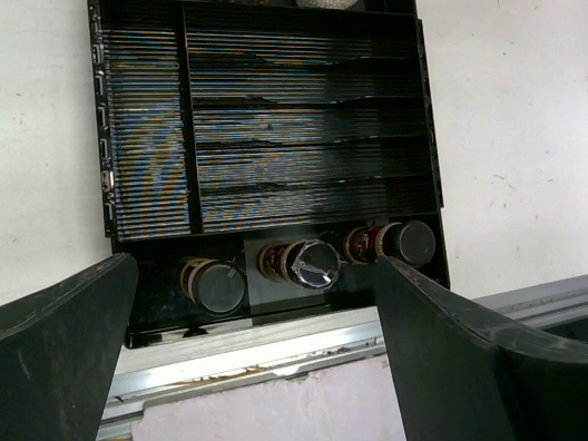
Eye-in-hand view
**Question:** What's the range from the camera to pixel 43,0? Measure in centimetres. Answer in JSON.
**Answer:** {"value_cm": 38.7}

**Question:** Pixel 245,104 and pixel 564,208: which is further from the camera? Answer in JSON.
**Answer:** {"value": "pixel 564,208"}

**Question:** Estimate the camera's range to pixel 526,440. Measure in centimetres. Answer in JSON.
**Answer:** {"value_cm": 6.6}

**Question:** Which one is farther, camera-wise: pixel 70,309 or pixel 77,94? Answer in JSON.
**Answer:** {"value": "pixel 77,94"}

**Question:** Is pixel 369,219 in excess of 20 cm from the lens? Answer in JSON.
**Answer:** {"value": true}

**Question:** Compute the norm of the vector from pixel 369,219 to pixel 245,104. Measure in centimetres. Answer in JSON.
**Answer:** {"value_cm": 17.8}

